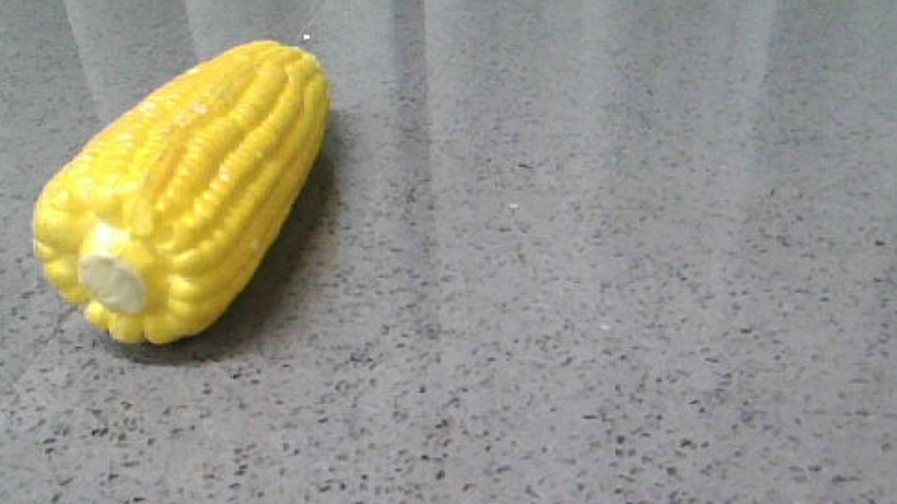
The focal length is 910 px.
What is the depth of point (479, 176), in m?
0.334
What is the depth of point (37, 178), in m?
0.331
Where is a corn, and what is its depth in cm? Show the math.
Location: (188, 186)
Opposite edges: (128, 112), (266, 256)
Size in pixels = √((266 - 128)² + (256 - 112)²) = 199 px
True size ≈ 5.1 cm
Depth = focal length · true size / size in pixels = 910 · 5.1 / 199 = 23.3 cm
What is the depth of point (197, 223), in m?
0.221
